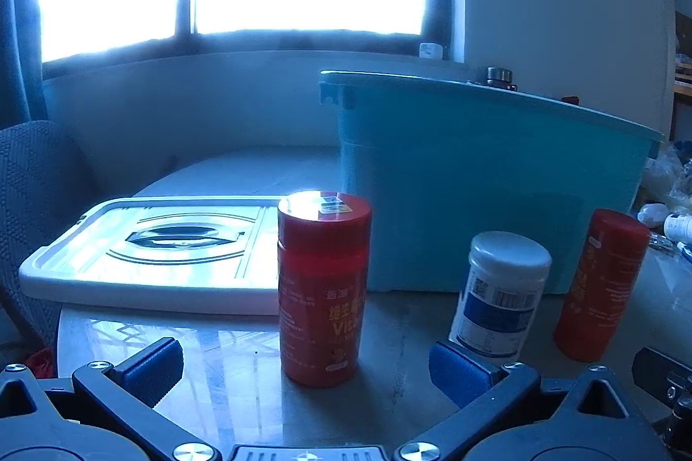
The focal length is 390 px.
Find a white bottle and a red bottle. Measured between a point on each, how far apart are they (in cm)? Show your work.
White bottle: at (501, 293), depth ≈ 18.1 cm
Red bottle: at (321, 290), depth ≈ 19.2 cm
Difference across the image ≈ 9.3 cm
Depth difference = 19.2 - 18.1 = 1.1 cm
Total distance = √(difference across the image² + depth difference²) = √(9.3² + 1.1²) = 9.4 cm
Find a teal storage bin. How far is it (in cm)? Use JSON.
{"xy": [483, 183], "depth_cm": 25.6}
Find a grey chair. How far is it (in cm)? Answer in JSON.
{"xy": [16, 193], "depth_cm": 62.3}
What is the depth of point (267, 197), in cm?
47.5
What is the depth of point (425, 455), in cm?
6.1
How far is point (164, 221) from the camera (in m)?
0.421
